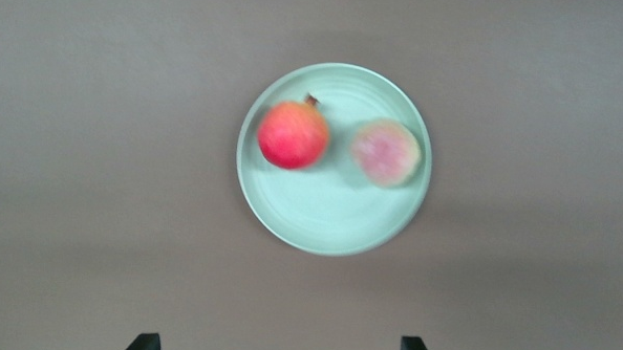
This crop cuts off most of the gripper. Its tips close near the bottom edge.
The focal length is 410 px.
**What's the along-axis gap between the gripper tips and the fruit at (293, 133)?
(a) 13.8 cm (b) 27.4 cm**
(b) 27.4 cm

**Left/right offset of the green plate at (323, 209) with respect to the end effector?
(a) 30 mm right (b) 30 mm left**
(a) 30 mm right

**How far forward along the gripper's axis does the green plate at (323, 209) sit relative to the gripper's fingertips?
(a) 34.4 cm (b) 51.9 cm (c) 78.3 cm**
(a) 34.4 cm

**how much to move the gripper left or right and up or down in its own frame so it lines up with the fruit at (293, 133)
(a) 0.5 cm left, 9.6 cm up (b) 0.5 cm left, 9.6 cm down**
(a) 0.5 cm left, 9.6 cm up

